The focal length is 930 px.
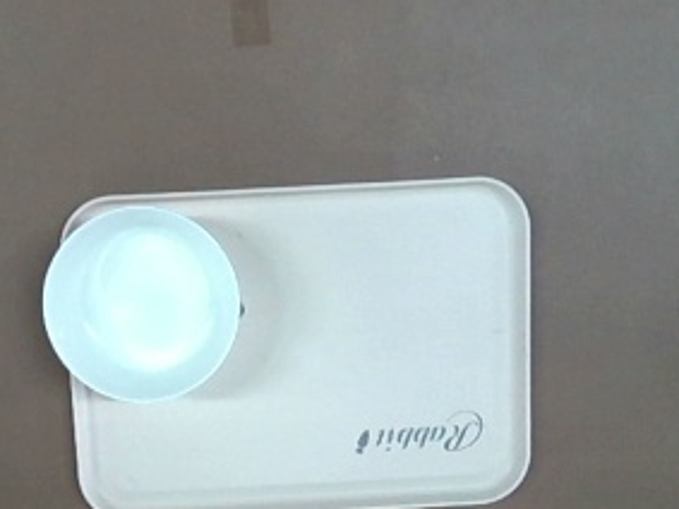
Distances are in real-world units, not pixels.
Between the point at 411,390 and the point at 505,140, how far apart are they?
17.3cm

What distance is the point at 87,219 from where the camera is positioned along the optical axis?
0.592 meters

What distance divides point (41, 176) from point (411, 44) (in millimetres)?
251

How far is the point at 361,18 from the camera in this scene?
61.2cm

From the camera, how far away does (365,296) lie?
623 mm

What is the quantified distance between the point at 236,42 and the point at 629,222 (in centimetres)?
28.3

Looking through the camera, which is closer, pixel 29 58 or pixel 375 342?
pixel 29 58

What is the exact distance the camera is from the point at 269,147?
1.997 ft

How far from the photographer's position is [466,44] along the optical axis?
24.54 inches

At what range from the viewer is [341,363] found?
0.623 m

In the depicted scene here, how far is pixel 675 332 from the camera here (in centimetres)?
65.6

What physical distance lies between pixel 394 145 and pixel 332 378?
0.157 m

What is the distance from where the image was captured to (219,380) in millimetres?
612

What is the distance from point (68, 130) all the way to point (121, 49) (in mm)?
61

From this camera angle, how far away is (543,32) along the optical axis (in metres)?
0.630

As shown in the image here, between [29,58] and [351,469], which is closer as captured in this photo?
[29,58]

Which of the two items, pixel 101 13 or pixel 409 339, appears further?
pixel 409 339

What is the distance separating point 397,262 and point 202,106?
0.531ft

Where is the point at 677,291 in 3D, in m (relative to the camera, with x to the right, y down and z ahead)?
(0.223, 0.027, 0.654)

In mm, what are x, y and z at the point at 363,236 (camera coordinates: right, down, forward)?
(14, -11, 620)

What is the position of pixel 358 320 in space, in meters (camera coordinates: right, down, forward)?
(0.011, 0.044, 0.623)
